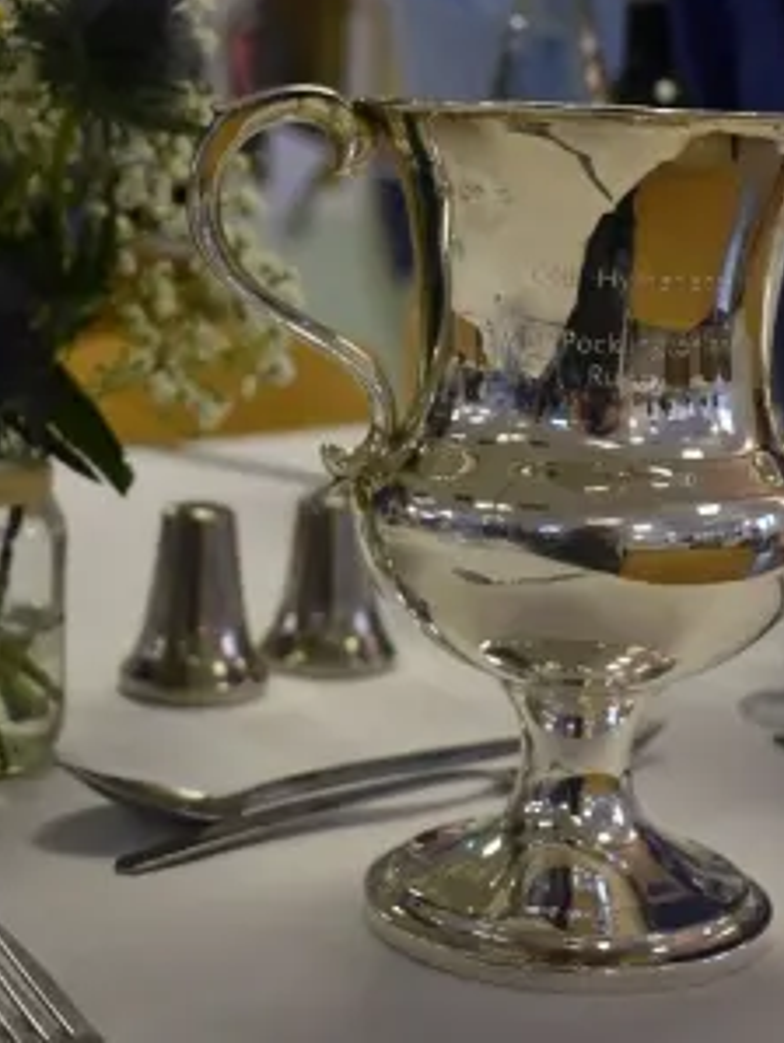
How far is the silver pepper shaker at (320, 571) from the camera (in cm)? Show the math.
Edges: (308, 491), (365, 677)
True span parallel to the image plane ≈ 7.7 cm
Span in the image = √((365 − 308)² + (677 − 491)²) = 195 px
Focal length ≈ 2140 px
Distance from the camera = focal length × true span / span in the image = 2140 × 7.7 / 195 = 84.5 cm
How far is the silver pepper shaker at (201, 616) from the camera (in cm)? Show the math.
Edges: (192, 499), (192, 706)
True span parallel to the image plane ≈ 7.7 cm
Span in the image = 706 − 499 = 207 px
Distance from the camera = focal length × true span / span in the image = 2140 × 7.7 / 207 = 79.6 cm
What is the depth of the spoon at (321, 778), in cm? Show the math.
Edges: (70, 775), (520, 752)
True span parallel to the image plane ≈ 13.7 cm
Span in the image = √((520 − 70)² + (775 − 752)²) = 451 px
Distance from the camera = focal length × true span / span in the image = 2140 × 13.7 / 451 = 65.0 cm
